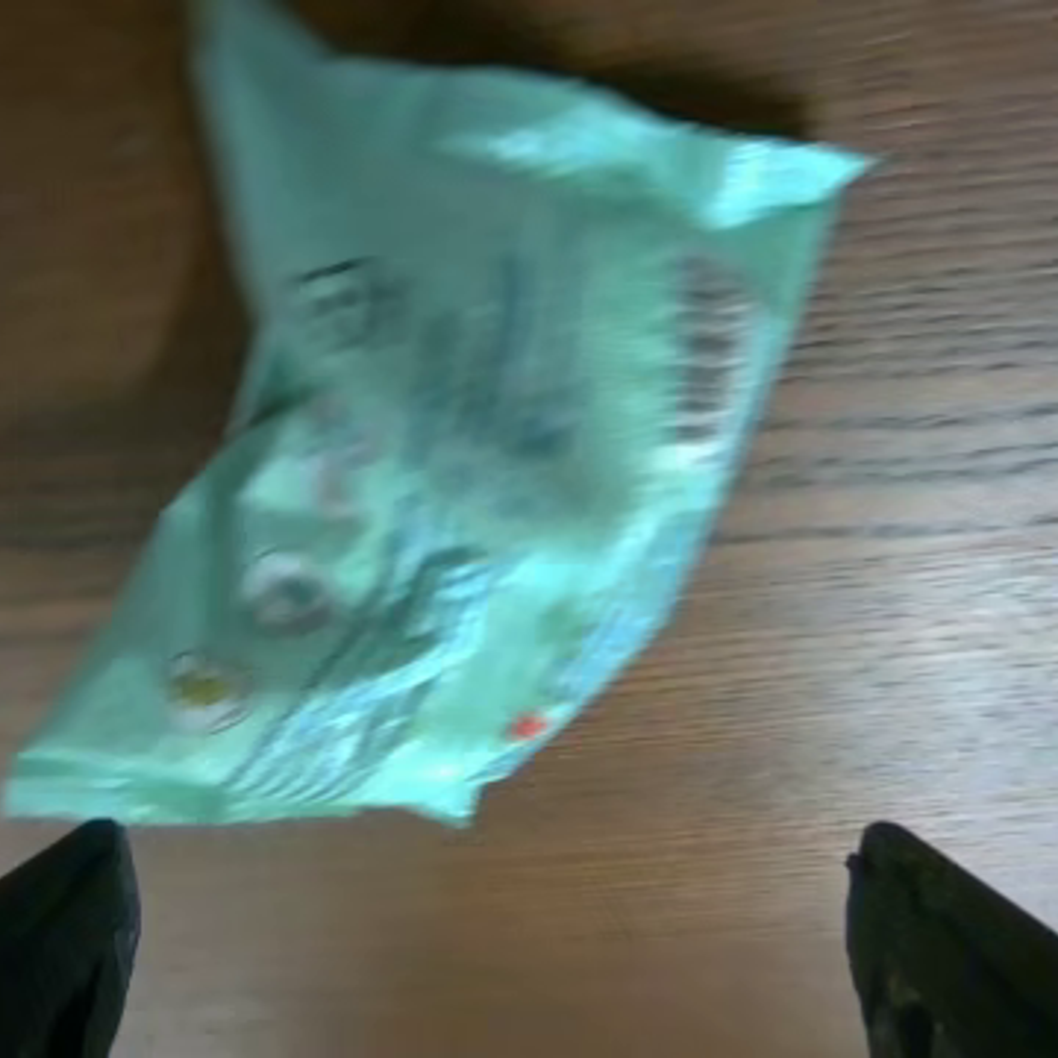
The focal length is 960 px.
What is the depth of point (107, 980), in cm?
9.0
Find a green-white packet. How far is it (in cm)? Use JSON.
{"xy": [530, 251], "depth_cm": 11.5}
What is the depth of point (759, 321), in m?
0.119
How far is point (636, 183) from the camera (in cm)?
11.7
